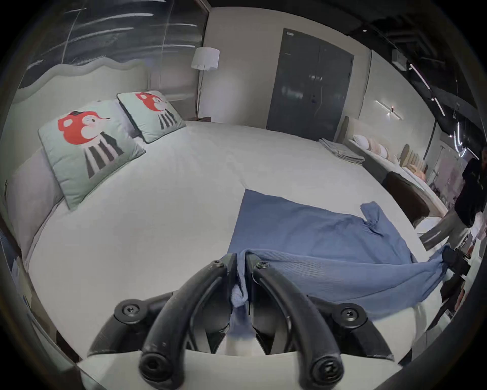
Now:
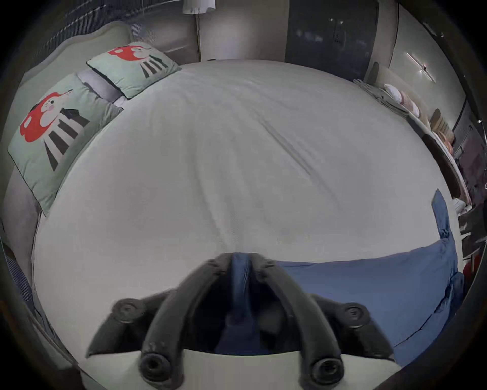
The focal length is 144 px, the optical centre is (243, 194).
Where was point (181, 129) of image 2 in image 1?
[199, 180]
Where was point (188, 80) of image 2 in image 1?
[195, 141]
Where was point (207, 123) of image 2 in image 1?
[214, 179]
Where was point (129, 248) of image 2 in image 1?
[176, 232]
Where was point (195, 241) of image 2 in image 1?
[213, 229]
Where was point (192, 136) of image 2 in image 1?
[207, 185]
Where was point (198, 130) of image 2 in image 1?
[210, 182]
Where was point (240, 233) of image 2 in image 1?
[232, 226]
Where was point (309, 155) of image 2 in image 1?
[265, 198]
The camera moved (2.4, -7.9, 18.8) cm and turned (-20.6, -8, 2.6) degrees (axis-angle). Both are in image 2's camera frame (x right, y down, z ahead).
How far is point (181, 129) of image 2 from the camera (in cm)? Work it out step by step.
Same point in image 1: (199, 180)
Lens distortion: too large to triangulate
Depth by eye ≈ 21.4 cm
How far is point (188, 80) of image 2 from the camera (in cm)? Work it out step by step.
Same point in image 1: (195, 141)
Lens distortion: too large to triangulate
Depth by eye ≈ 39.5 cm
